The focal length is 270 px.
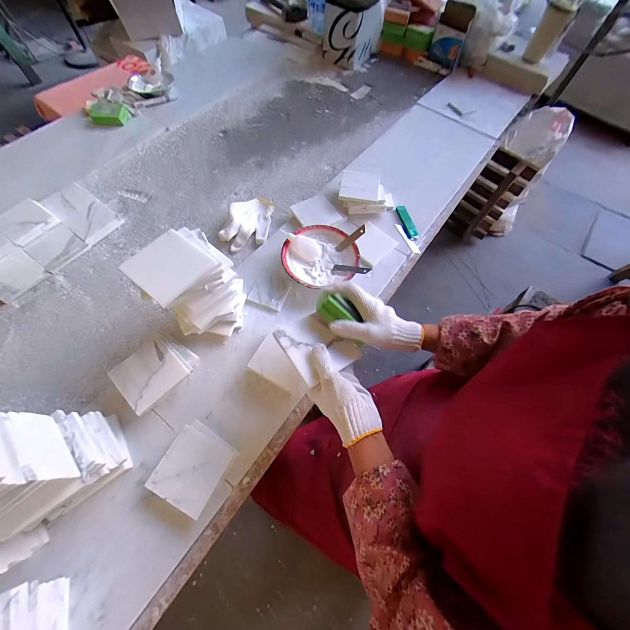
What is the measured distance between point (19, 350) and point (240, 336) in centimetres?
45.6

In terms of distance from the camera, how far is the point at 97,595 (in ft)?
1.28

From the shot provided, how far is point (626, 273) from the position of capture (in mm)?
1569

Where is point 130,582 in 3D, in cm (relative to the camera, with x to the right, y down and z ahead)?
(-27.2, 39.4, 39.8)

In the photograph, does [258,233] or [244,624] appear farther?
[244,624]

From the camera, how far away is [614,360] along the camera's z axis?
0.684ft

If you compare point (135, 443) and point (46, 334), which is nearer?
point (135, 443)

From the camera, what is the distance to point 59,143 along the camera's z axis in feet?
2.71

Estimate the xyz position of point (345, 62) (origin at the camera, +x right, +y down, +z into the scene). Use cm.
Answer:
(12.5, -104.9, 112.0)

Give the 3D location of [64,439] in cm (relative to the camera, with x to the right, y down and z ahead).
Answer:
(-34.8, 17.3, 37.4)

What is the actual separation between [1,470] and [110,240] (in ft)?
1.91

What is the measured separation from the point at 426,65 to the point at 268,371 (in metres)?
1.36

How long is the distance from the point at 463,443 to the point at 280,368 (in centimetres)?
31.0

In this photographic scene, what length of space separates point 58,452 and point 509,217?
2.33 meters

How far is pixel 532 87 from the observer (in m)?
0.99

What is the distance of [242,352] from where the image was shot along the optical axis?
55.8 cm

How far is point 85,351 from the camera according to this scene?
560mm

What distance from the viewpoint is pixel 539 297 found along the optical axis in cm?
70.9

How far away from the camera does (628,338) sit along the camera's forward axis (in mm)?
207

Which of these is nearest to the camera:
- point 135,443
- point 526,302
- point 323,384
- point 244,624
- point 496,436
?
point 496,436

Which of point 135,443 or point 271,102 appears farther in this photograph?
point 271,102

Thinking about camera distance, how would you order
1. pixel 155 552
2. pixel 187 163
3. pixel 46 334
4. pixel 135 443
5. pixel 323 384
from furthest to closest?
pixel 187 163
pixel 46 334
pixel 135 443
pixel 155 552
pixel 323 384

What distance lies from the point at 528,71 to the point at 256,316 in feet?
4.47
